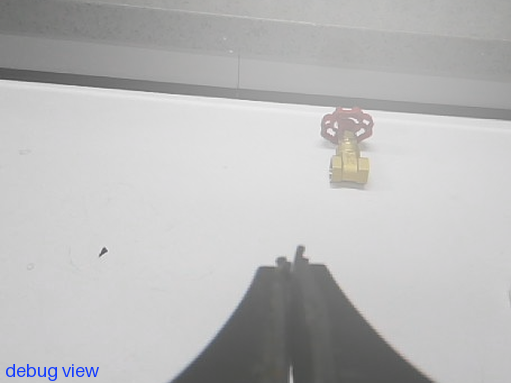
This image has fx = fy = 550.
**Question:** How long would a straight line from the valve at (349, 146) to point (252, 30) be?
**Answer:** approx 15.5 cm

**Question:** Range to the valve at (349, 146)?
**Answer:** Its depth is about 51.2 cm.

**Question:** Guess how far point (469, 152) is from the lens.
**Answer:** Looks like 55.0 cm.

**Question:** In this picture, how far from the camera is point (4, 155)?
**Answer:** Estimated at 51.8 cm.

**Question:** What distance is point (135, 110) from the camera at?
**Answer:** Around 58.0 cm.

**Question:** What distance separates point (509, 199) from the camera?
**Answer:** Looks like 50.0 cm.

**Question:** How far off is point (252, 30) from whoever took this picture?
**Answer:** Maybe 55.1 cm.

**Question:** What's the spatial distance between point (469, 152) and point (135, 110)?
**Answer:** Somewhere around 34.7 cm.

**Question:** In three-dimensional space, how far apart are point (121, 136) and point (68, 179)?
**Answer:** Approximately 7.5 cm.

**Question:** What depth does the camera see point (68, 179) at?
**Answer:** Estimated at 49.6 cm.

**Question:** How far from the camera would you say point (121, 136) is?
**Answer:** Close to 54.7 cm.

